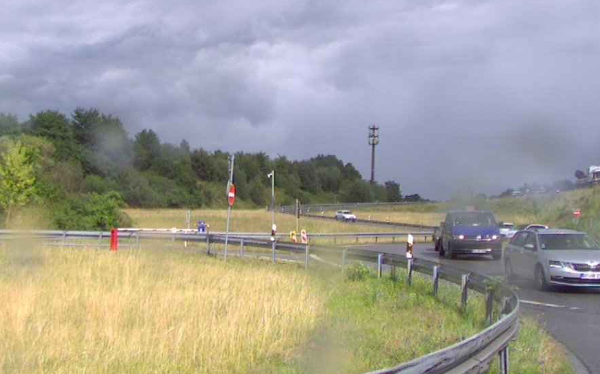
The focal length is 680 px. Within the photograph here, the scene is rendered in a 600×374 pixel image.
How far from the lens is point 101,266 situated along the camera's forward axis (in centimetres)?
2245

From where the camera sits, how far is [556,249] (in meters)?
17.5

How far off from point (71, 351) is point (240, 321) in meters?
2.76

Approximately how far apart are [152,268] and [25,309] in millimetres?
10082

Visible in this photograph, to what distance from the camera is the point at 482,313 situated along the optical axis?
12455 millimetres

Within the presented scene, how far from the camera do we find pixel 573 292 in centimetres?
1618

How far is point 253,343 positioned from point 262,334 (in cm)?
56

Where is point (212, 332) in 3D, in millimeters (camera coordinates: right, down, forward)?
(-1243, 1989, 9419)

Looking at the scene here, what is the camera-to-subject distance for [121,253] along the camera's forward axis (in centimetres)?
2399

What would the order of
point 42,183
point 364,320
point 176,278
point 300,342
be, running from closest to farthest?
point 300,342 < point 364,320 < point 176,278 < point 42,183

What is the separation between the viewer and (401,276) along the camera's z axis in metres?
16.9

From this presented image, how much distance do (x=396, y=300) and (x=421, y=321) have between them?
10.3ft

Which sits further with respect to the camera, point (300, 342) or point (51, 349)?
point (300, 342)

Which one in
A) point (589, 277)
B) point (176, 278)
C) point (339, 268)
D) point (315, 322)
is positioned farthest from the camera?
point (339, 268)

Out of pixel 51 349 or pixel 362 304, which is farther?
pixel 362 304

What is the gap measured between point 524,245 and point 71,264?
1483 centimetres

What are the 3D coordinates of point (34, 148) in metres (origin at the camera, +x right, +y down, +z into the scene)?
(-20.36, -2.94, 49.82)

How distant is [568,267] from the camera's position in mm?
16728

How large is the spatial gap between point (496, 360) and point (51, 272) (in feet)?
55.9

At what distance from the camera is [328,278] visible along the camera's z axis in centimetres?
1931

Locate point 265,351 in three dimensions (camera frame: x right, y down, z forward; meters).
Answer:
(-0.45, 2.04, 8.66)

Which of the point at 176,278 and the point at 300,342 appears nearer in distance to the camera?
the point at 300,342

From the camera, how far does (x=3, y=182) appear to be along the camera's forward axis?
46172 millimetres
